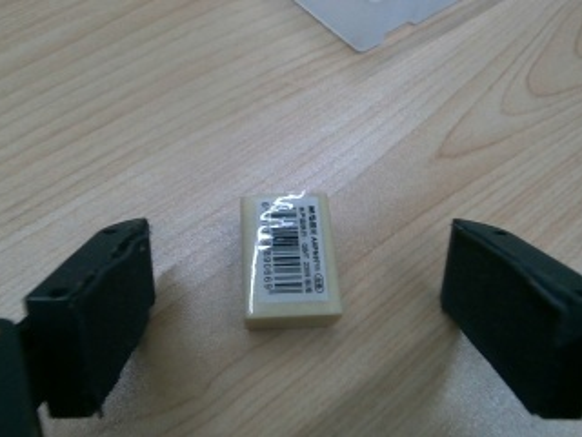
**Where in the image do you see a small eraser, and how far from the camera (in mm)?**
[291, 261], 95 mm

